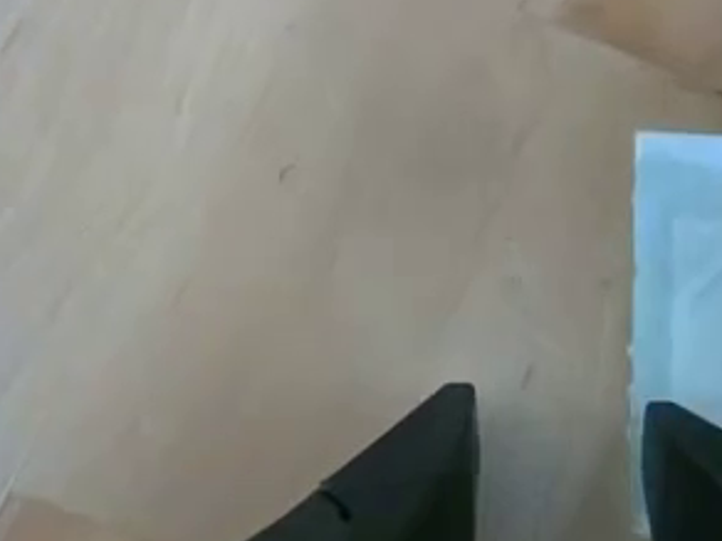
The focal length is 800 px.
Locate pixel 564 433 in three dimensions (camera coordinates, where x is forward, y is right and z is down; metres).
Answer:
(0.108, 0.028, 0.023)

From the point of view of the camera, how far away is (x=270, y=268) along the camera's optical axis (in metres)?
0.113

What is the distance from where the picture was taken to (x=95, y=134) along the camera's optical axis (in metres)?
0.118

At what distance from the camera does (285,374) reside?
0.109 m

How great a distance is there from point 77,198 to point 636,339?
0.080 metres

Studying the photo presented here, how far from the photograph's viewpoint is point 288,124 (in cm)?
11.9

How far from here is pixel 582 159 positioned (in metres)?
0.119

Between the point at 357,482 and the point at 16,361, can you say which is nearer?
the point at 357,482

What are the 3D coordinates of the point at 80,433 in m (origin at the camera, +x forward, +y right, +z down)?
(0.107, -0.035, 0.021)

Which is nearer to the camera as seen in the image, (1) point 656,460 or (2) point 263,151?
(1) point 656,460

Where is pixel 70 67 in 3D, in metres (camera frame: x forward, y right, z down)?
(0.121, -0.040, -0.029)

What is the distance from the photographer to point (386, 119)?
12.0 cm

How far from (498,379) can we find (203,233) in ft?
0.149

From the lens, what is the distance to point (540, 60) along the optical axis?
4.85 inches

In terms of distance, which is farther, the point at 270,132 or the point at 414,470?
the point at 270,132

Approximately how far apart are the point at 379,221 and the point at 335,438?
3.1cm

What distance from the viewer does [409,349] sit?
111 mm

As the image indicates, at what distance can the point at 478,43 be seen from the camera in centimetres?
12.4

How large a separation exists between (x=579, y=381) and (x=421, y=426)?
0.028 metres

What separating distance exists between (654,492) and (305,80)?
0.249ft

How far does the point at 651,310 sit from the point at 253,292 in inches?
2.22
